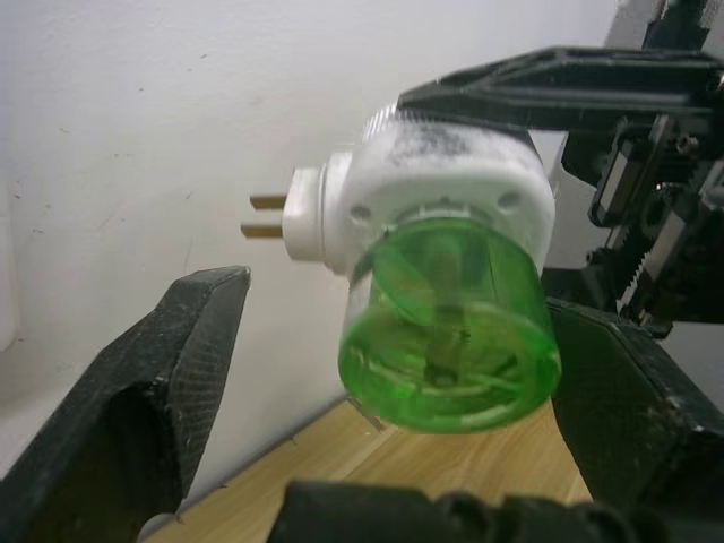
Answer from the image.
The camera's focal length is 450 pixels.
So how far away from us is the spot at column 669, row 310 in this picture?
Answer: 12.1 cm.
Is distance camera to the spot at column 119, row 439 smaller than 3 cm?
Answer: Nope.
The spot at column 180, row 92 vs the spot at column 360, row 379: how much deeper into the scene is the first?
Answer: 15.2 cm.
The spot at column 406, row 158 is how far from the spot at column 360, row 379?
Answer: 4.4 cm.
